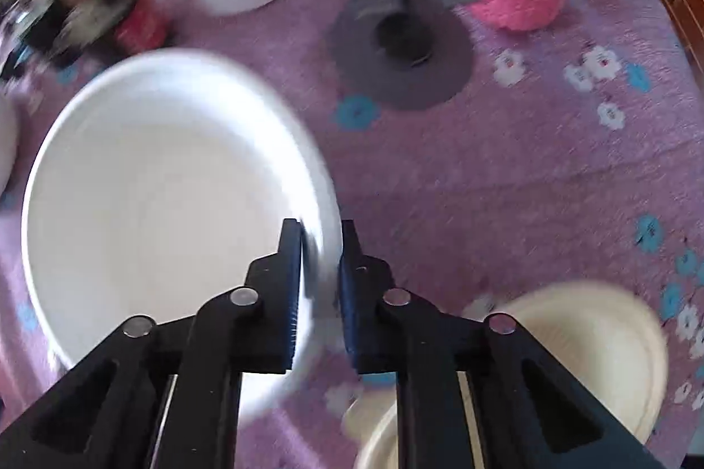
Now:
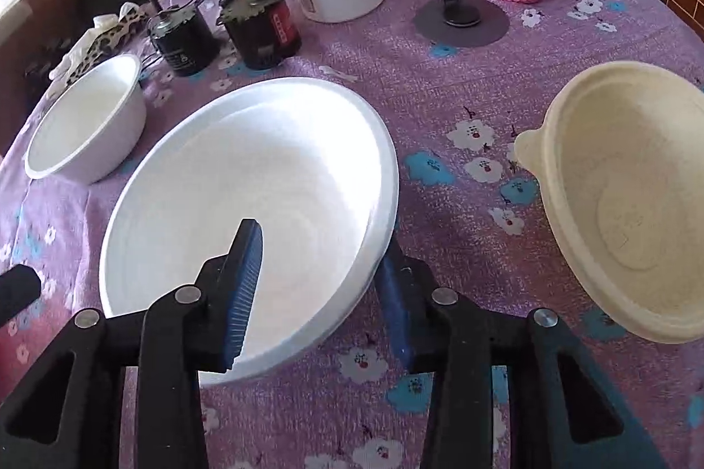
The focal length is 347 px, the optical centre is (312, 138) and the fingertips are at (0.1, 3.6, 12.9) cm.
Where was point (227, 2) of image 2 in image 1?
[67, 18]
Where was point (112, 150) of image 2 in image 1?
out of view
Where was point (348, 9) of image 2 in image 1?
out of view
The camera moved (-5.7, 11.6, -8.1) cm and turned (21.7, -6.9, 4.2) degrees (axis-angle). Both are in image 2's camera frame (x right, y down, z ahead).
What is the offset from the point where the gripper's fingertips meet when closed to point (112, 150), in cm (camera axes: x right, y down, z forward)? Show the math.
Same point in image 1: out of view, so can't triangulate
Depth by eye ≈ 24.7 cm
Right of the camera ≈ -16.2 cm
Down from the camera ≈ 0.9 cm
Offset = (right, down, depth) - fingertips = (-16.2, 0.9, 24.7) - (0.1, 3.6, 12.9) = (-16.3, -2.7, 11.8) cm
If I closed now, would that point be between the fingertips? no
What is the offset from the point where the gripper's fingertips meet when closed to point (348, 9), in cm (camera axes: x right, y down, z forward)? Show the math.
Same point in image 1: out of view, so can't triangulate
Depth by eye ≈ 29.7 cm
Right of the camera ≈ 3.2 cm
Down from the camera ≈ -11.7 cm
Offset = (right, down, depth) - fingertips = (3.2, -11.7, 29.7) - (0.1, 3.6, 12.9) = (3.1, -15.3, 16.8) cm
If I closed now, would that point be between the fingertips? no
